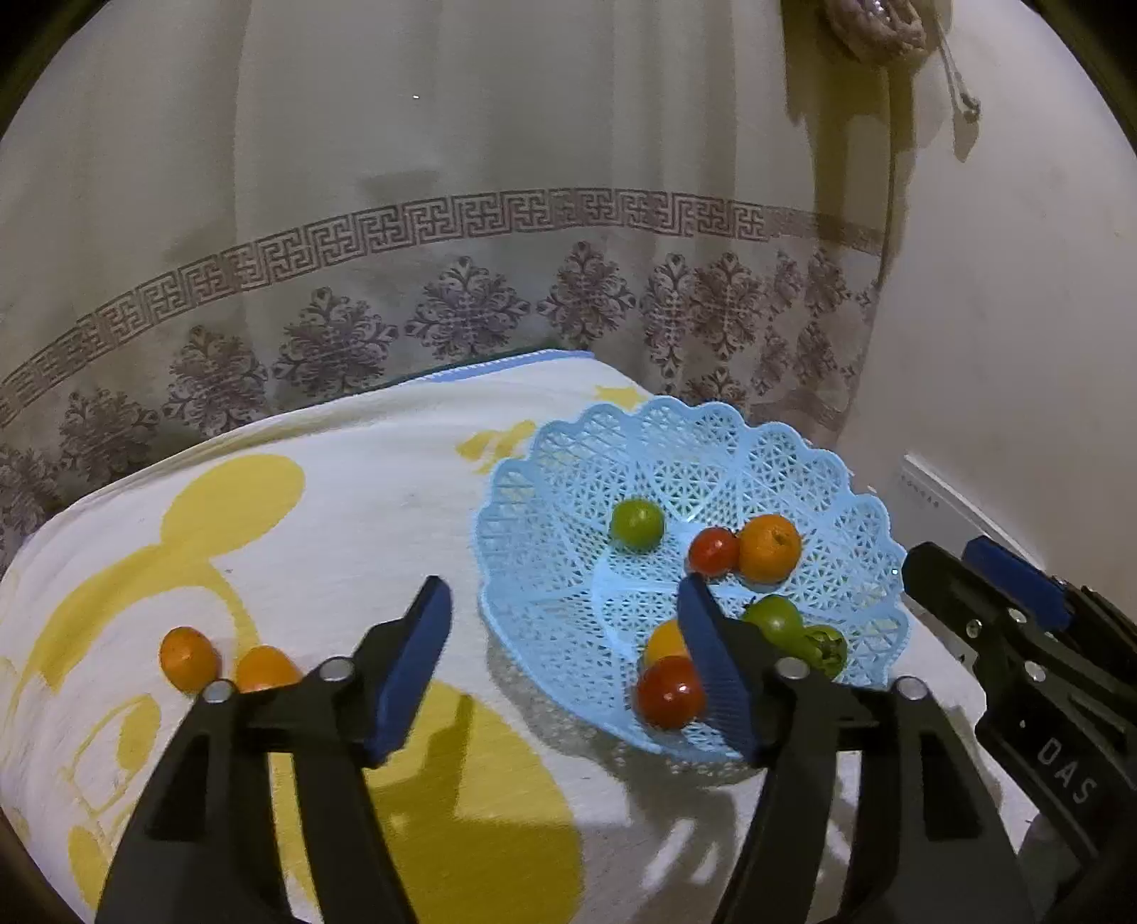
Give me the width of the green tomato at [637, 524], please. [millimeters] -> 30 millimeters
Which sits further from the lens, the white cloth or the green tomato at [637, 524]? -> The white cloth
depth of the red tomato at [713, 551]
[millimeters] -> 218 millimeters
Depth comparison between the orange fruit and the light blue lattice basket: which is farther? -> The light blue lattice basket
